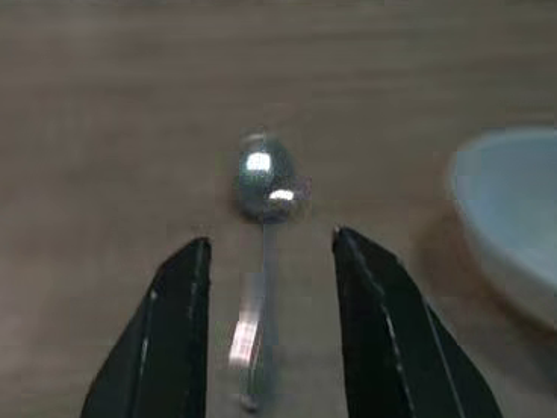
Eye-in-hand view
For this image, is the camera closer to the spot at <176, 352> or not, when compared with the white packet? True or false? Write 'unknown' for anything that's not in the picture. unknown
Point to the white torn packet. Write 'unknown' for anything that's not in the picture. unknown
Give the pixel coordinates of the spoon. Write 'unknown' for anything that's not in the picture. <261, 250>
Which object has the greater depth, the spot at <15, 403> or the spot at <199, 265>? spot at <15, 403>
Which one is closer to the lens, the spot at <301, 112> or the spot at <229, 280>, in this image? spot at <229, 280>
